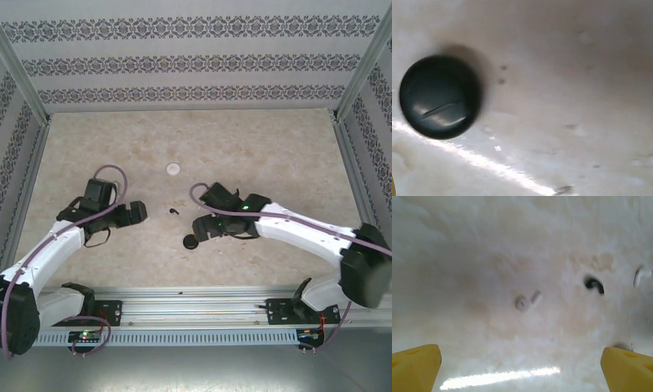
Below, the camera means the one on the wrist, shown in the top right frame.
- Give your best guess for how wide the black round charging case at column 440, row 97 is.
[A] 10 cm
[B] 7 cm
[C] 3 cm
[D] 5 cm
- [D]
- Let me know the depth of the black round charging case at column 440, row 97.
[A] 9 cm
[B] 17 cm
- [B]
